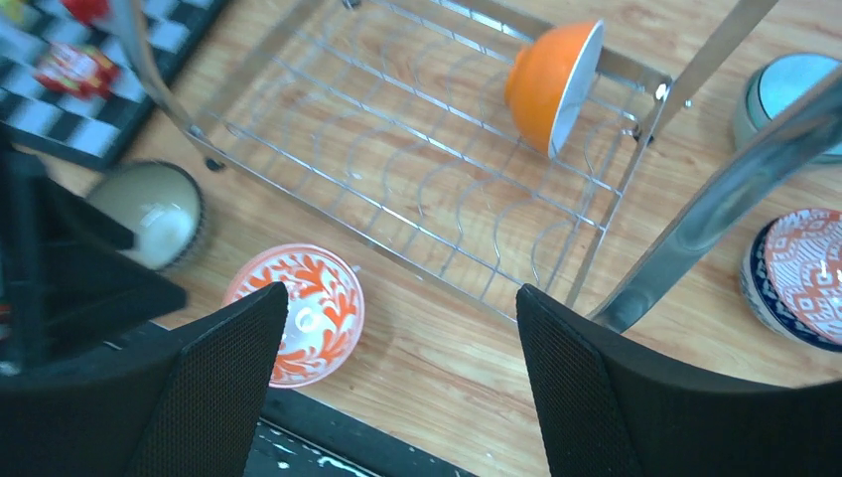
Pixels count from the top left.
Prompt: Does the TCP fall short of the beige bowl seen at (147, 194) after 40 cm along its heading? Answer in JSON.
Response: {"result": false}

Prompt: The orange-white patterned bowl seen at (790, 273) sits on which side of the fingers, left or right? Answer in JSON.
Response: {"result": "right"}

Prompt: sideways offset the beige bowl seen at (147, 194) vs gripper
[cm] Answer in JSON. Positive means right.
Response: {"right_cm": -25.1}

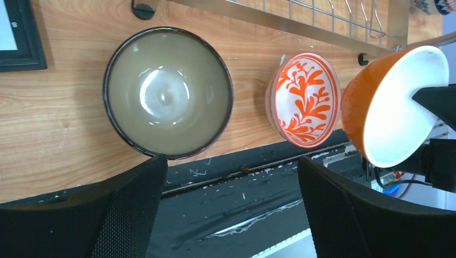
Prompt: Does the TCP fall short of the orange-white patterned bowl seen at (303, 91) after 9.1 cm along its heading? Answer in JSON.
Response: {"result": true}

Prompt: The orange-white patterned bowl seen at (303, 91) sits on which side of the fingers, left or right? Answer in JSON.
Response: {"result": "right"}

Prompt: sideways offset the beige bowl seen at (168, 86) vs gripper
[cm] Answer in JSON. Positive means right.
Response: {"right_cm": -6.8}

